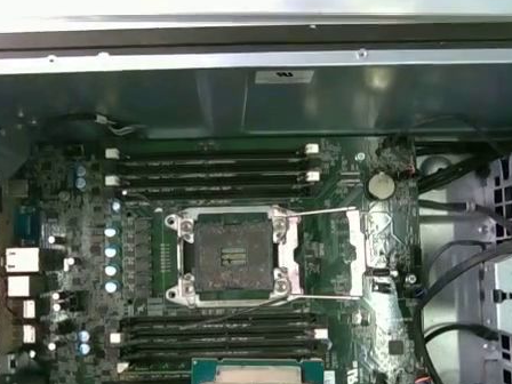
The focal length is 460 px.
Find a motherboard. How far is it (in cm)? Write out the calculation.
Pixel: (266, 246)
Endpoints: (37, 296), (411, 298)
Apparent size = sqrt((411 - 37)**2 + (298 - 296)**2) = 374 px
Physical size ~ 28.3 cm
Distance from the camera = focal length * physical size / apparent size = 460 * 28.3 / 374 = 34.8 cm
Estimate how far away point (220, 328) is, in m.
0.341
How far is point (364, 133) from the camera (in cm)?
34.8
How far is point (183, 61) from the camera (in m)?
0.200
